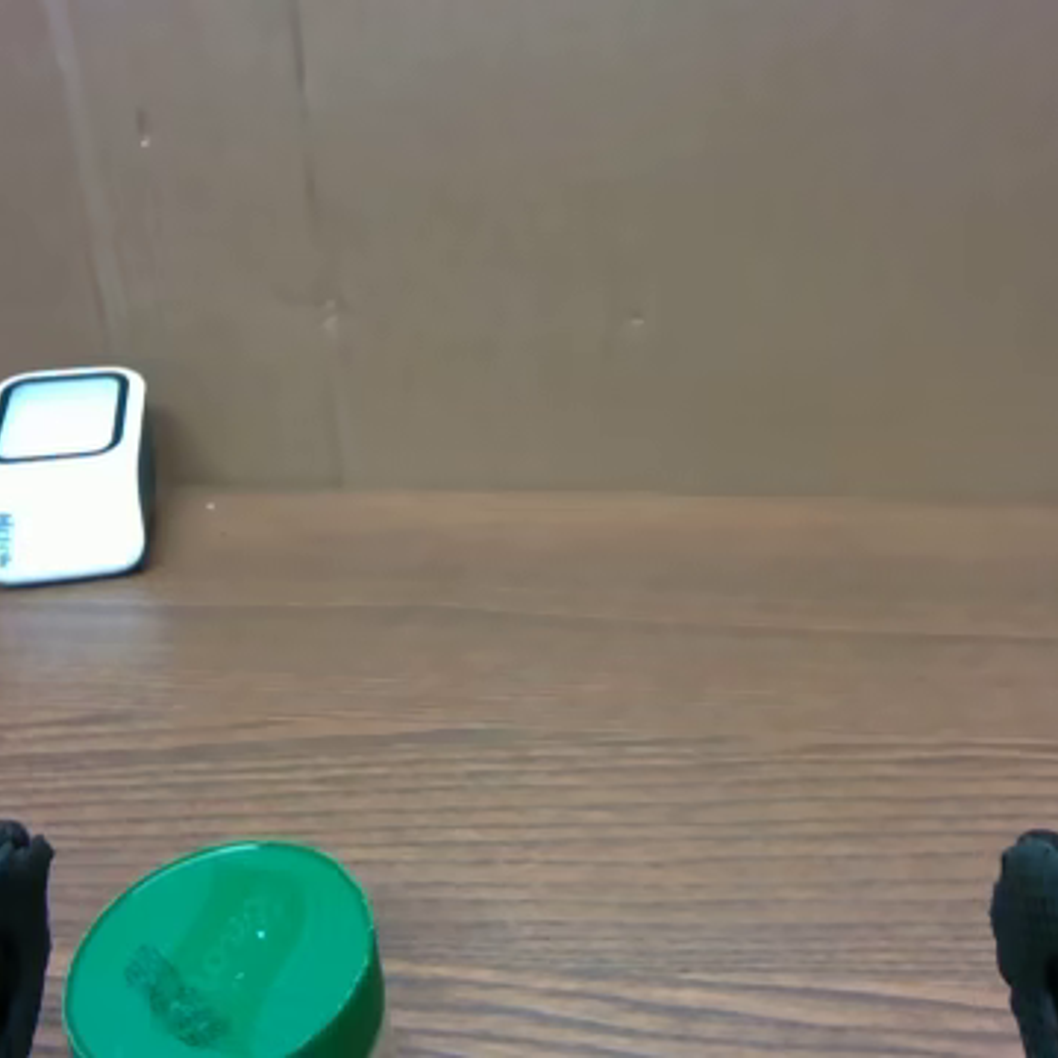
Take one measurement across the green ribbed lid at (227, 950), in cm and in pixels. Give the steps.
True size ≈ 6.4 cm
Edge pixels: (80, 950), (374, 950)
Size in the image = 374 - 80 = 294 px
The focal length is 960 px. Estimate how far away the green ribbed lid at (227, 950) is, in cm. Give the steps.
Distance from the camera = focal length · true size / size in the image = 960 · 6.4 / 294 = 20.9 cm
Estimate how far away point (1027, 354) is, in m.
0.573
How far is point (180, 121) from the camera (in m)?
0.554
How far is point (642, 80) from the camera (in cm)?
52.4
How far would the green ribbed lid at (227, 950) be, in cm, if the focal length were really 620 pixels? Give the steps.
Distance from the camera = focal length · true size / size in the image = 620 · 6.4 / 294 = 13.5 cm
